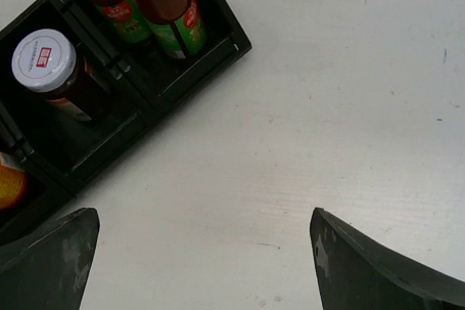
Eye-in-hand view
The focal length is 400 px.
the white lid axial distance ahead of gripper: 235 mm
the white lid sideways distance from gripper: 161 mm to the left
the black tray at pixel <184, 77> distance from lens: 404 mm
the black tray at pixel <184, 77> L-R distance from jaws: 31 mm to the left
